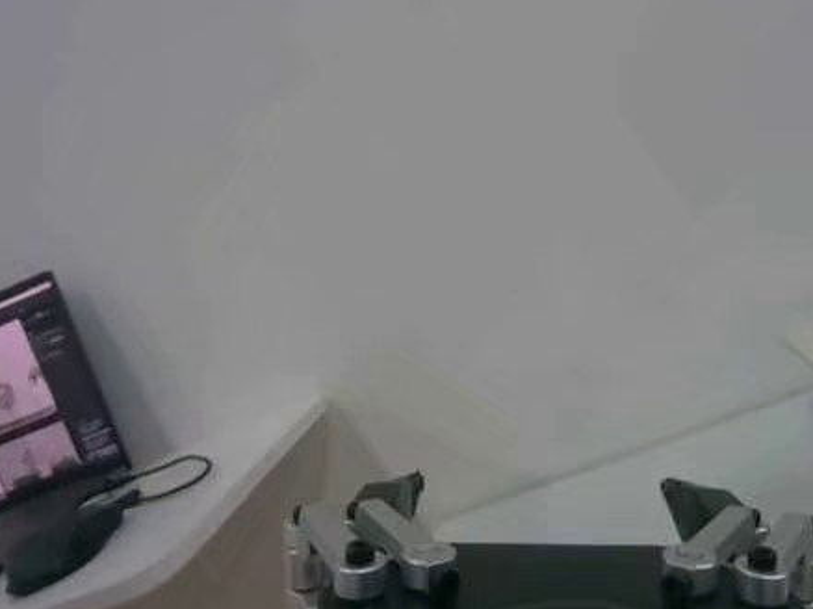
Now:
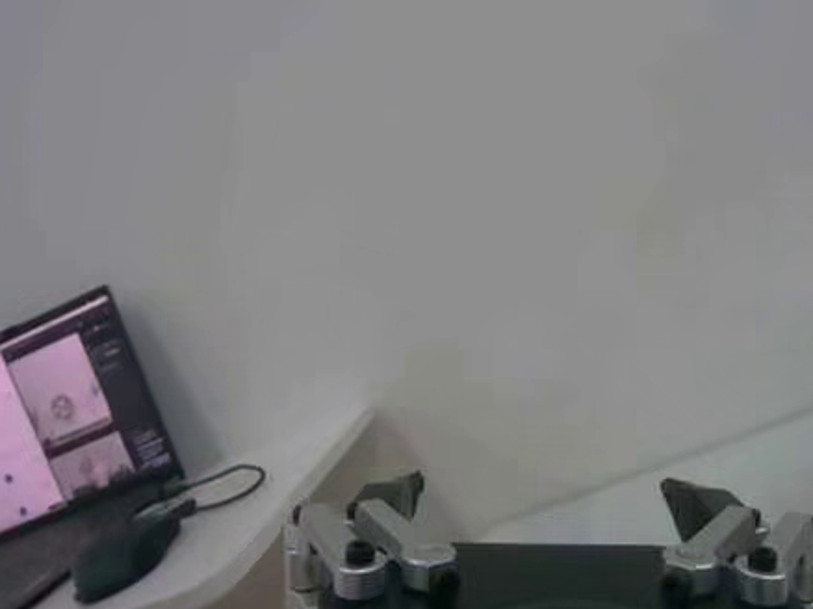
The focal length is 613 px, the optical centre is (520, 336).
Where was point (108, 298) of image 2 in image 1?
[52, 284]
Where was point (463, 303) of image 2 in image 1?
[418, 296]
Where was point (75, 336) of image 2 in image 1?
[16, 323]
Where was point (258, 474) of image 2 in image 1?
[205, 465]
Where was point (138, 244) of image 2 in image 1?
[85, 229]
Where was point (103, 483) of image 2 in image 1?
[45, 474]
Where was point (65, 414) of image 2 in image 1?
[6, 403]
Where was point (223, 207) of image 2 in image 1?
[174, 193]
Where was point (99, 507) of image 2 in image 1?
[40, 499]
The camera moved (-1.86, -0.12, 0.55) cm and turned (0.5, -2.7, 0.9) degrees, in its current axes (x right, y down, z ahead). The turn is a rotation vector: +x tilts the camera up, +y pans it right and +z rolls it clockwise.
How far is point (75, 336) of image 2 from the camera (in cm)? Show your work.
Match in image 1: (16, 323)
Lens distortion: small
Corrected for the turn = (16, 323) rotated by (-0.5, 2.7, -0.9) degrees = (63, 336)
Shift in x = 63 - 75 = -12 px
Pixels from centre = 63 - 520 = -457 px
Depth = (focal length * move right - pixels from centre * move ahead) / shift = (613 * (-1.86) - (-457) * 0.55) / (-12) = (-1140.18 - (-251.35)) / (-12) = -888.83 / (-12) = 74.1 cm
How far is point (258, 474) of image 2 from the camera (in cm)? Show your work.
Match in image 1: (205, 465)
Lens distortion: small
Corrected for the turn = (205, 465) rotated by (-0.5, 2.7, -0.9) degrees = (242, 472)
Shift in x = 242 - 258 = -16 px
Pixels from centre = 242 - 520 = -278 px
Depth = (focal length * move right - pixels from centre * move ahead) / shift = (613 * (-1.86) - (-278) * 0.55) / (-16) = (-1140.18 - (-152.9)) / (-16) = -987.28 / (-16) = 61.7 cm
